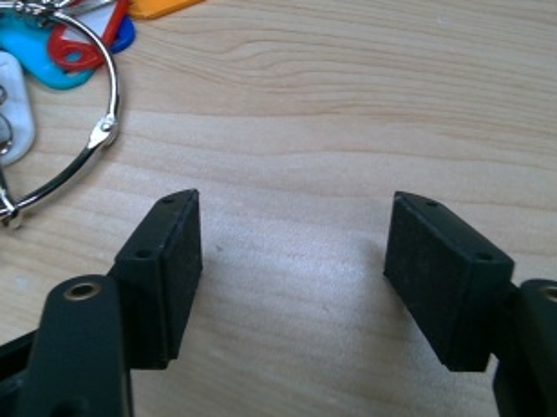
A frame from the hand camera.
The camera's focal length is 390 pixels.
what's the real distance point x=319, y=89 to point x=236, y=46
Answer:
About 3.9cm apart.
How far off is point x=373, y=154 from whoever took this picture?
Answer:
13.0cm, roughly.
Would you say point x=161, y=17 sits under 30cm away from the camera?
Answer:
Yep.
